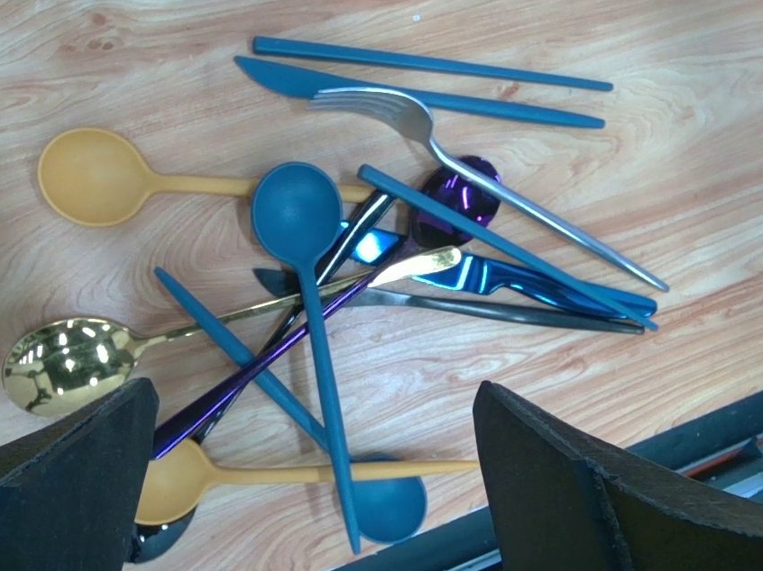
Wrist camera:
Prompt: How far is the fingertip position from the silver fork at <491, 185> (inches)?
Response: roughly 7.1 in

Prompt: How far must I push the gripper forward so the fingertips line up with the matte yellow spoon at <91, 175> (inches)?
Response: roughly 4.8 in

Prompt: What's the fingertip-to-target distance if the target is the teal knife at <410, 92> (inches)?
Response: roughly 7.6 in

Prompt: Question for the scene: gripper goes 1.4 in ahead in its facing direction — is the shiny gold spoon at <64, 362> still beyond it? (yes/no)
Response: yes

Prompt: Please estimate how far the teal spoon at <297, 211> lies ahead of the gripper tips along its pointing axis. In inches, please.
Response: roughly 4.9 in

